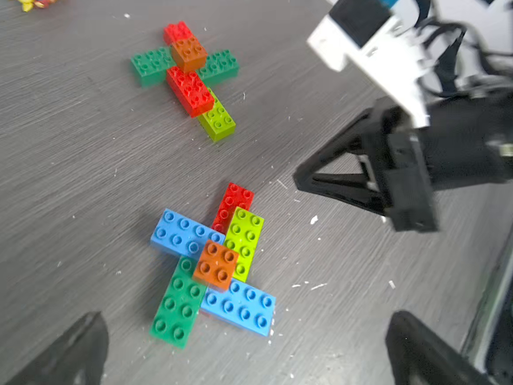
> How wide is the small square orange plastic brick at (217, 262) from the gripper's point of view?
~3.3 cm.
